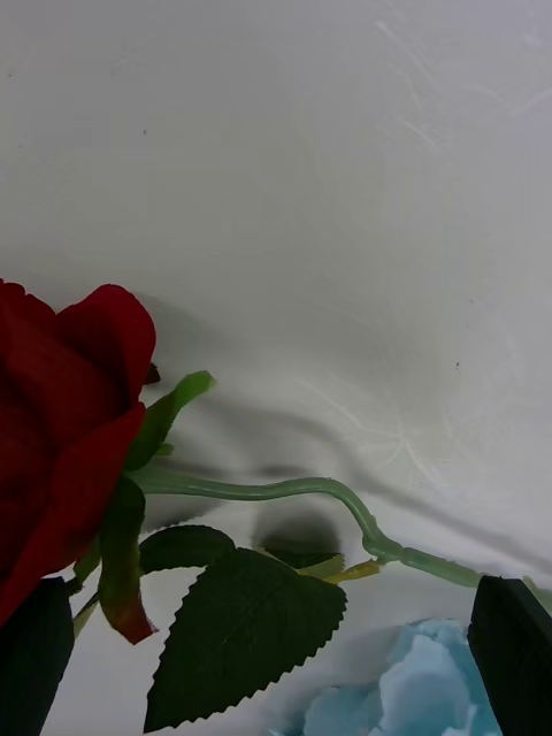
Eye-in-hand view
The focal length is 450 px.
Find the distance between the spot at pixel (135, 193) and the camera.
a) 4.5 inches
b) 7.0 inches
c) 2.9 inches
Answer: a) 4.5 inches
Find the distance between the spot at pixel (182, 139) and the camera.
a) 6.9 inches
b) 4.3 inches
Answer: b) 4.3 inches
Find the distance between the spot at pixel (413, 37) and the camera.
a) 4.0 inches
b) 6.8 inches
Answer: a) 4.0 inches
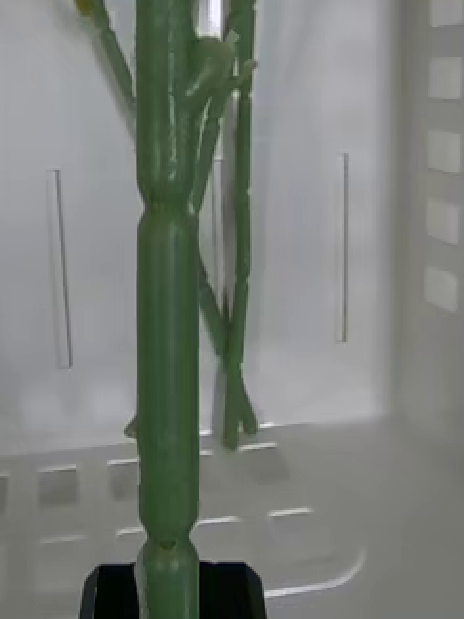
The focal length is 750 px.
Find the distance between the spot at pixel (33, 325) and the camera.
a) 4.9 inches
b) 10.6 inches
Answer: b) 10.6 inches
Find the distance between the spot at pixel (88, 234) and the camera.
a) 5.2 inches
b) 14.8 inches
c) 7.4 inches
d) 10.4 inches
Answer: d) 10.4 inches
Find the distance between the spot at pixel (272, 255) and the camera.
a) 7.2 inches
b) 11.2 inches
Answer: b) 11.2 inches
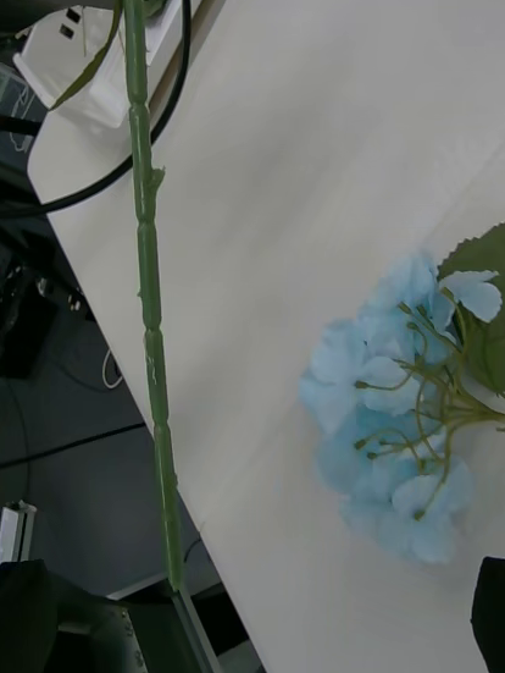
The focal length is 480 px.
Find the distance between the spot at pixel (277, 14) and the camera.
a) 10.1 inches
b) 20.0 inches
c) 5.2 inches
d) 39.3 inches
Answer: b) 20.0 inches
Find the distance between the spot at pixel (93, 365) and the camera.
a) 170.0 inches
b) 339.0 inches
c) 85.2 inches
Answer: c) 85.2 inches
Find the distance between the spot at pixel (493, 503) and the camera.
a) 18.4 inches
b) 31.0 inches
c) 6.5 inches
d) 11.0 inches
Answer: d) 11.0 inches
